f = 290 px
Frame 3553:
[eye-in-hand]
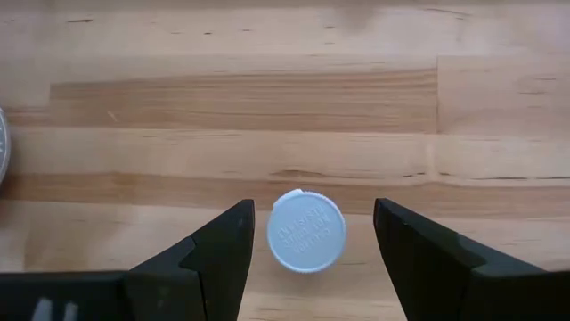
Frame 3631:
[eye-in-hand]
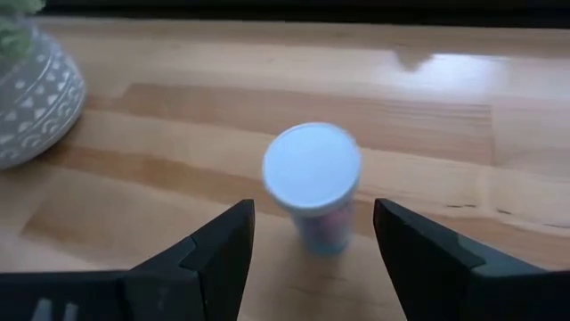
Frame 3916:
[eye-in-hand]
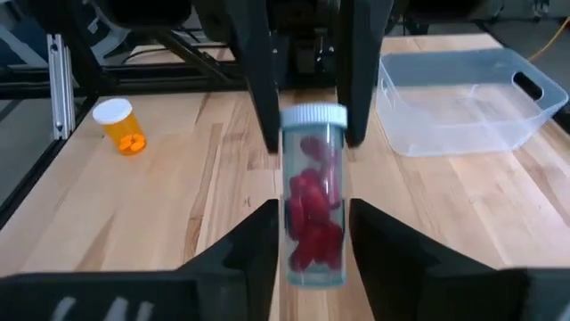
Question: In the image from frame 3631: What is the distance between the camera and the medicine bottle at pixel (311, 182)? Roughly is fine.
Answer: 8 cm

